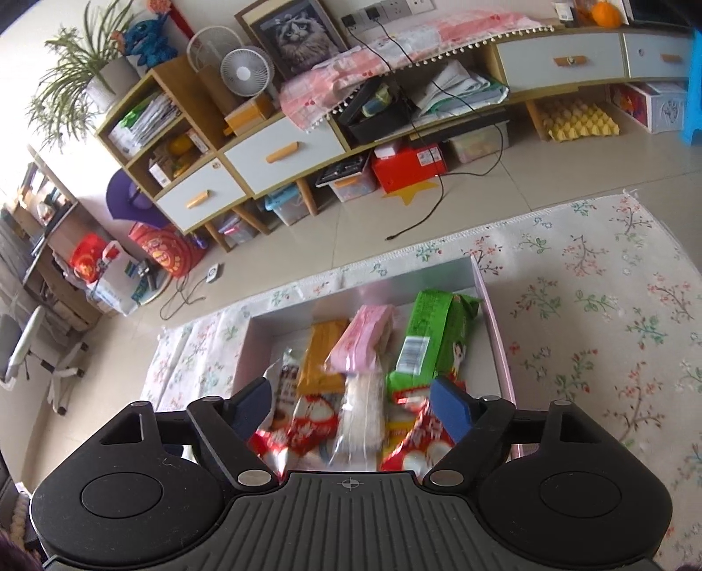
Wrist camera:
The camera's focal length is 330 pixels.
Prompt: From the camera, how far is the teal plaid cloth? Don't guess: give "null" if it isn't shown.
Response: null

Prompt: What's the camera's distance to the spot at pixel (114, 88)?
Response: 72.9 cm

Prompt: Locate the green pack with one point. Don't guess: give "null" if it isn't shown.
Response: (430, 338)

